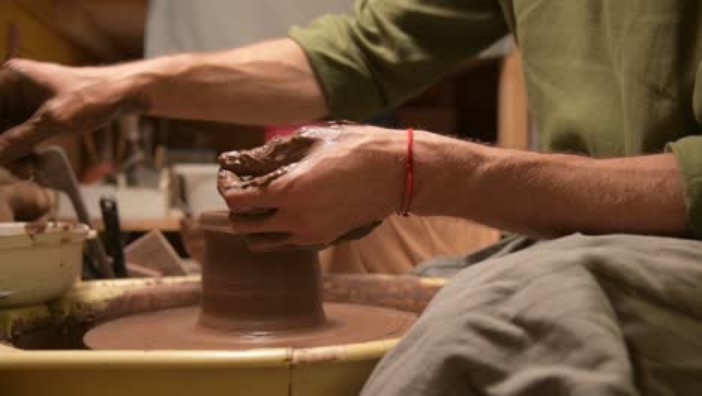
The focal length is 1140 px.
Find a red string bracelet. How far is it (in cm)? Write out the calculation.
Position in the image: (408, 176)
Opposite edges: (405, 216), (411, 128)
Size in pixels = √((411 − 405)² + (216 − 128)²) = 88 px
True size ≈ 6.3 cm
Distance = focal length × true size ÷ size in pixels = 1140 × 6.3 ÷ 88 = 81.6 cm
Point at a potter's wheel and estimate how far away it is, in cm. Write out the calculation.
Position in the image: (252, 305)
Opposite edges: (84, 338), (414, 314)
Size in pixels = √((414 − 84)² + (338 − 314)²) = 331 px
True size ≈ 27.8 cm
Distance = focal length × true size ÷ size in pixels = 1140 × 27.8 ÷ 331 = 95.7 cm
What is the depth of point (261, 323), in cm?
95.1
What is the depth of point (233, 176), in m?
0.807
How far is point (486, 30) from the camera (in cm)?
124.2
